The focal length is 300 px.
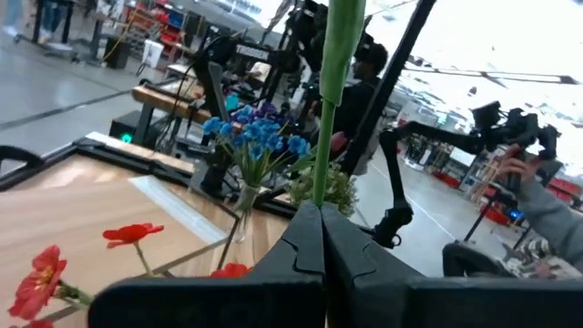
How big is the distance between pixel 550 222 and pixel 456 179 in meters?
4.858

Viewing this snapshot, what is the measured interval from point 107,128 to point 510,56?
536.8 cm

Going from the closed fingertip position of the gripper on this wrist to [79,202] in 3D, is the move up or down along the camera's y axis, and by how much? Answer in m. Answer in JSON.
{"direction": "down", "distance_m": 0.029}

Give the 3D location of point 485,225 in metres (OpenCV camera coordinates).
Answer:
(2.612, 0.802, 3.983)

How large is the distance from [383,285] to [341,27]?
0.241 ft

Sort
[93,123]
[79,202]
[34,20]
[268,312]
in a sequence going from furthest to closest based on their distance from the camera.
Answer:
1. [34,20]
2. [93,123]
3. [79,202]
4. [268,312]

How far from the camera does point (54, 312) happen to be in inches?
9.77

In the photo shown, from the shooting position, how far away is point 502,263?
2348 mm

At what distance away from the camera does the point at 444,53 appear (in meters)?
4.676

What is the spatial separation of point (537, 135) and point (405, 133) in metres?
0.344

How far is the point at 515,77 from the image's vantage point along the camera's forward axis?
432.5 centimetres

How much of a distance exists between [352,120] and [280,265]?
175.2 cm

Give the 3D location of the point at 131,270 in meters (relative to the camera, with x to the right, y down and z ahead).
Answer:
(-0.176, 0.113, 0.320)

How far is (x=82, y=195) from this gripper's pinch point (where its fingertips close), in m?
0.420

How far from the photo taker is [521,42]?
13.158 ft

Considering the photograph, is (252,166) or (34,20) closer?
(252,166)

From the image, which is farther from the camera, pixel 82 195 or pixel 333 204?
pixel 333 204

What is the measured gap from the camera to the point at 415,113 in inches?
197.74

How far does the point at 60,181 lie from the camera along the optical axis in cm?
65.1

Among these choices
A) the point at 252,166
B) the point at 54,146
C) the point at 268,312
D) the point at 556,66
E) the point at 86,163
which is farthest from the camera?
the point at 556,66

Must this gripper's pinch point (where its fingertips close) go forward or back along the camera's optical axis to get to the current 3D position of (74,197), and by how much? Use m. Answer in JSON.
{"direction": "forward", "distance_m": 0.282}

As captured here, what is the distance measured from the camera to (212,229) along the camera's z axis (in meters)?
0.451

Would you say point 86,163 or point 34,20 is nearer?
point 86,163

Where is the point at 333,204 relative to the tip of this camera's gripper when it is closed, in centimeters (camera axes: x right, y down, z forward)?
(9.6, 8.0, 66.4)

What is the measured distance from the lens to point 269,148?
57.2cm

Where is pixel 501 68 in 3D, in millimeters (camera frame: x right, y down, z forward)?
(3137, -1473, 4399)

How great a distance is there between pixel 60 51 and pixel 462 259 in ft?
21.162
